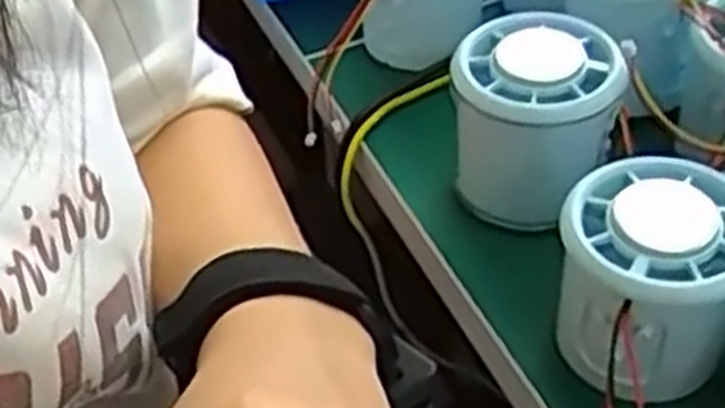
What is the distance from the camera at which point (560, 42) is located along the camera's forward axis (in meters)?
0.37

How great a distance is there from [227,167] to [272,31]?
13.4cm

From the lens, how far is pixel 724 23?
375 mm

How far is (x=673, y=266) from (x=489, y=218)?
0.307 feet

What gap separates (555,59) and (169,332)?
0.546 feet

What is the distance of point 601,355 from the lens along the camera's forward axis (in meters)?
0.32

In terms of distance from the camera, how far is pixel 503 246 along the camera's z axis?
0.38 meters

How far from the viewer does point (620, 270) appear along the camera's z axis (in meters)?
0.30

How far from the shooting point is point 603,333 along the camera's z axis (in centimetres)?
31.7

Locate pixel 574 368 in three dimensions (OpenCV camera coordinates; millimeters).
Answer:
(67, 53, 343)

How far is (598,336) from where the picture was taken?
320 mm

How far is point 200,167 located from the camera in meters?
0.37

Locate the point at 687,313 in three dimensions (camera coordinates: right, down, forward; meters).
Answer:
(0.089, 0.031, 0.301)

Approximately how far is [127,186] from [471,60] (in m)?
0.13

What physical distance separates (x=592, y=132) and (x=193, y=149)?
0.14m

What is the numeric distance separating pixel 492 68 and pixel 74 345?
172 millimetres

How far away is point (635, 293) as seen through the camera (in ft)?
0.99

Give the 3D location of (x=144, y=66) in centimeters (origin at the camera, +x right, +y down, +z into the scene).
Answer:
(-7.7, -4.9, 37.6)
